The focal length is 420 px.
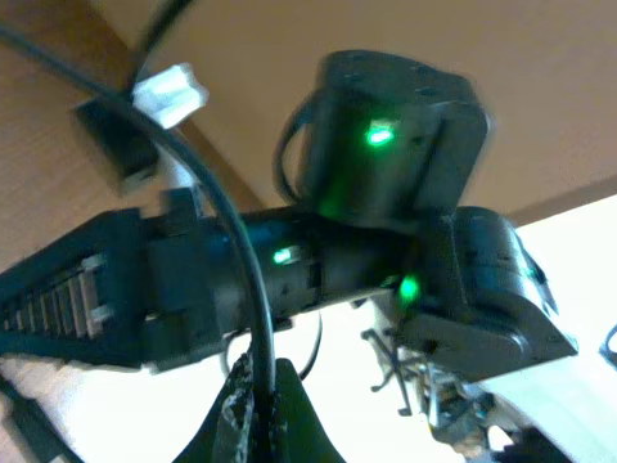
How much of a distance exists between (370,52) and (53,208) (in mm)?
484

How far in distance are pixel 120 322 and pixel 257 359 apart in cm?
9.4

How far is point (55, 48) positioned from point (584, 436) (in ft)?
2.549

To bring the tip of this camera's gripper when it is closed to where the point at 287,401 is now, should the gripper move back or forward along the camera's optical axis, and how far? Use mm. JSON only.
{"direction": "back", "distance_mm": 23}

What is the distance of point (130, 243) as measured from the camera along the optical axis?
0.530 ft

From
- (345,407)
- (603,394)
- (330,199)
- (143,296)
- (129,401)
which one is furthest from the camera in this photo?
(345,407)

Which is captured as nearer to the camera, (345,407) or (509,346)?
(509,346)

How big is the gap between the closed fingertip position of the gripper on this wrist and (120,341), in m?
0.086

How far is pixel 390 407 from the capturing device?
2.502 m

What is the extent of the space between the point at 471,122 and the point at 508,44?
58.3 centimetres

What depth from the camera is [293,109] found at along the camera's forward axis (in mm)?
769

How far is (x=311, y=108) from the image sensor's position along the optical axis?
177mm

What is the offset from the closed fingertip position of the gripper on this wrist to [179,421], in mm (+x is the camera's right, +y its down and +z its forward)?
(-160, 214, 436)

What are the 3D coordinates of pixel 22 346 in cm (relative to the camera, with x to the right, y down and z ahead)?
(-10.9, 4.4, 14.9)

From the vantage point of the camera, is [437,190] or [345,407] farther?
[345,407]

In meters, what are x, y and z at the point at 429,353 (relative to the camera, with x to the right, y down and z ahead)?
(0.058, 0.059, 0.206)

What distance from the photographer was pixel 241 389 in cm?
7.5

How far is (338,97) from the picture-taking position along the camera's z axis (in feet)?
0.519

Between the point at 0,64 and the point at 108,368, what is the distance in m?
0.574

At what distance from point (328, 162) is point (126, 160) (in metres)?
0.091

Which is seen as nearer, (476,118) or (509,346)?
(476,118)

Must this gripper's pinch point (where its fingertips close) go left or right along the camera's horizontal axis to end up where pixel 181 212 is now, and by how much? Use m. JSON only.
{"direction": "left", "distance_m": 0.038}

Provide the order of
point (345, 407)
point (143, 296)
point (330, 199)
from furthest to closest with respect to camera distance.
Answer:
point (345, 407) → point (330, 199) → point (143, 296)

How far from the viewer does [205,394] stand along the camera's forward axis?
581mm

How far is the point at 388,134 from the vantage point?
16.0cm

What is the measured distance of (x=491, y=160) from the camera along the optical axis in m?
0.755

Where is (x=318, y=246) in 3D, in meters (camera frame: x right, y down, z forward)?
(0.004, 0.007, 0.195)
